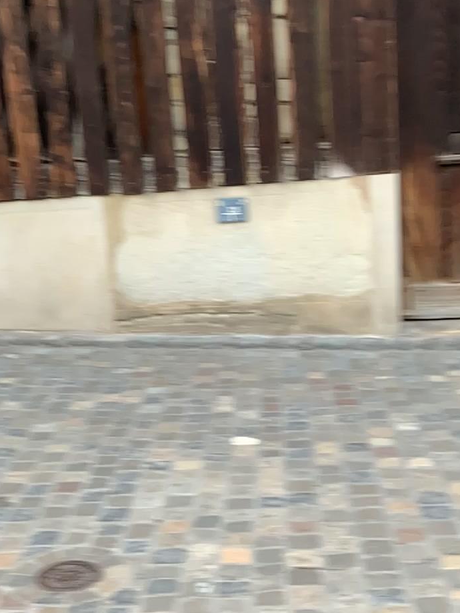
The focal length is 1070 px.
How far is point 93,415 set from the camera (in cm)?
431

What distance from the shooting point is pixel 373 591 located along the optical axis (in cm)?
278

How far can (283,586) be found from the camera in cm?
284

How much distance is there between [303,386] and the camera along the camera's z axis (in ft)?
15.1

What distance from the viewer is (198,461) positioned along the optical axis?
3783 mm

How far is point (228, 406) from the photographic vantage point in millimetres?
4374

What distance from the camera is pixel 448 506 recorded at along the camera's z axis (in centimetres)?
328

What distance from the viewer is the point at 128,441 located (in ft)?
13.2

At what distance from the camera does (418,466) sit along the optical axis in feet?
11.9
